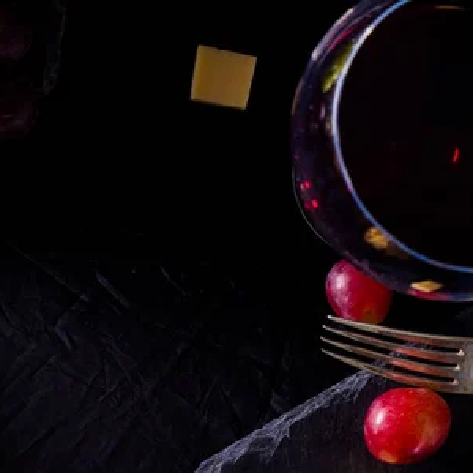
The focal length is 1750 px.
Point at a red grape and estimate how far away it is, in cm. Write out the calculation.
Location: (407, 424)
Opposite edges: (366, 440), (450, 409)
Size in the image = √((450 - 366)² + (440 - 409)²) = 90 px
True size ≈ 3.0 cm
Distance from the camera = focal length · true size / size in the image = 1750 · 3.0 / 90 = 58.3 cm
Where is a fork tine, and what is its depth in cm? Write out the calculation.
Location: (401, 349)
Opposite edges: (324, 328), (459, 360)
Size in the image = √((459 - 324)² + (360 - 328)²) = 139 px
True size ≈ 4.7 cm
Distance from the camera = focal length · true size / size in the image = 1750 · 4.7 / 139 = 59.2 cm
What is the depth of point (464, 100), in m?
0.52
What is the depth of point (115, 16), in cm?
60.1
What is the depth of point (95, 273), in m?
0.62
